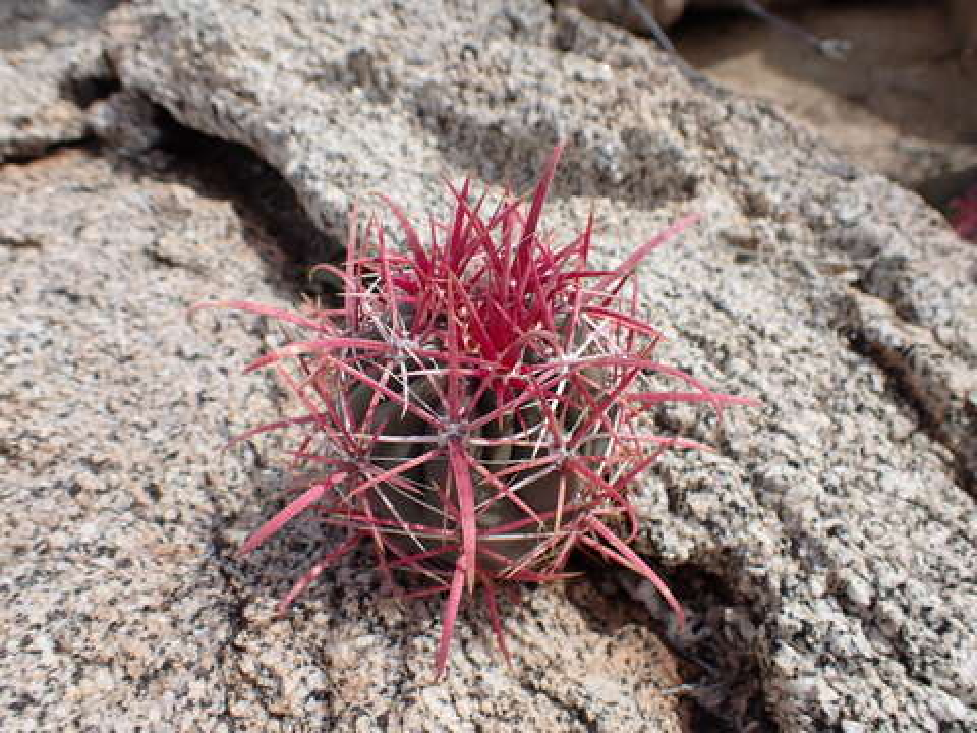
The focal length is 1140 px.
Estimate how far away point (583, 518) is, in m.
0.29
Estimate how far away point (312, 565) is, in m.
0.32
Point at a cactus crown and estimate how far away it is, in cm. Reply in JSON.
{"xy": [475, 404], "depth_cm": 27.1}
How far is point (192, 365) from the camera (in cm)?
36.9
